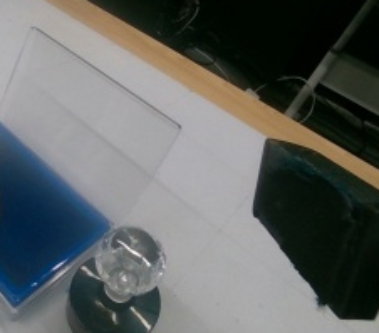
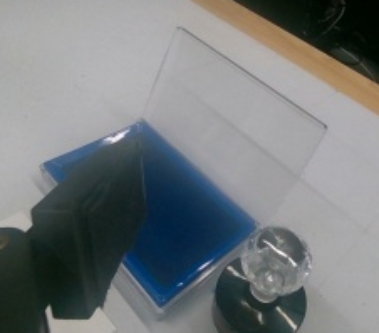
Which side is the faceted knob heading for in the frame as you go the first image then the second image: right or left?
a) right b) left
a) right
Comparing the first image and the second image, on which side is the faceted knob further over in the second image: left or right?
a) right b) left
a) right
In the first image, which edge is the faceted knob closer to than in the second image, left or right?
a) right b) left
b) left
